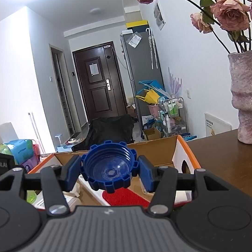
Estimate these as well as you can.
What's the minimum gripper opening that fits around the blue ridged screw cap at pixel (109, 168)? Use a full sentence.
Measured across, the blue ridged screw cap at pixel (109, 168) comes to 4.5 centimetres.
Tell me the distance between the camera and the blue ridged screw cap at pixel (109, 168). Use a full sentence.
The blue ridged screw cap at pixel (109, 168) has a depth from the camera of 14.2 centimetres.
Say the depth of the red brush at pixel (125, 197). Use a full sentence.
The red brush at pixel (125, 197) lies at roughly 26.0 centimetres from the camera.
